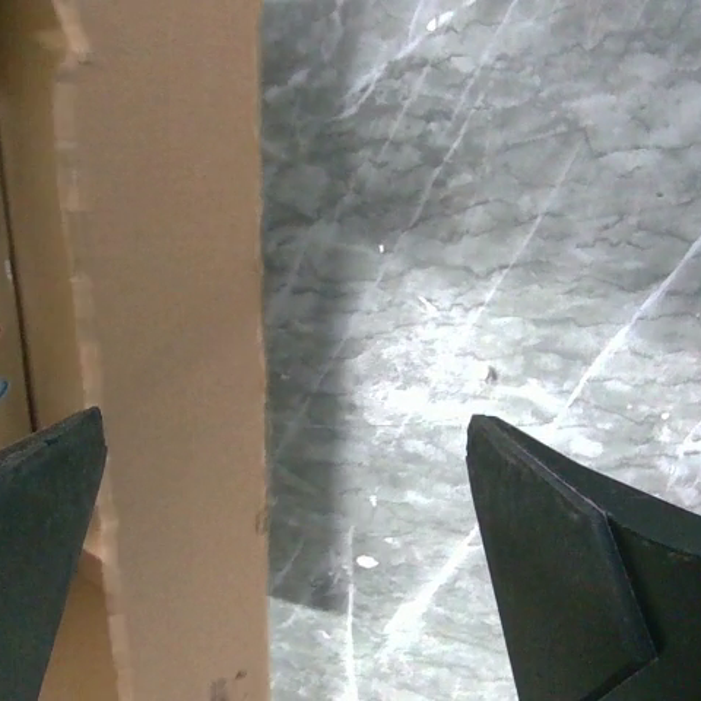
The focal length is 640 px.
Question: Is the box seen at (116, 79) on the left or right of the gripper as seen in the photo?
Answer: left

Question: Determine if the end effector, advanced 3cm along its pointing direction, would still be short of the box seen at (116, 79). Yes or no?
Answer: yes

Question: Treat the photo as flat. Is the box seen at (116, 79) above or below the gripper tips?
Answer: above

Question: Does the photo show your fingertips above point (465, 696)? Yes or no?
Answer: yes

